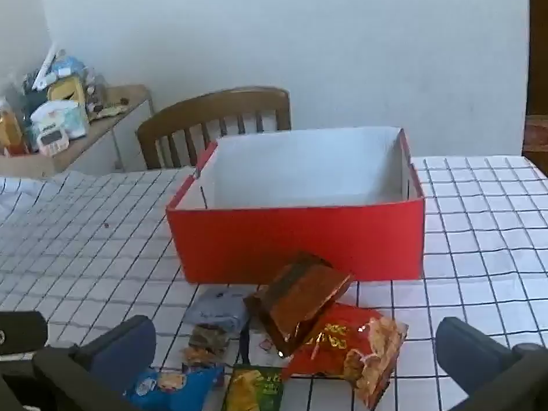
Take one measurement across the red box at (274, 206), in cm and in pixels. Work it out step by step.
Actual size ≈ 27.3 cm
Edge pixels: (166, 210), (425, 202)
Size in pixels = sqrt((425 - 166)^2 + (210 - 202)^2) = 259 px
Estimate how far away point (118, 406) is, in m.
0.06
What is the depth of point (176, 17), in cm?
123.6
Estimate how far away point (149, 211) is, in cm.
69.1
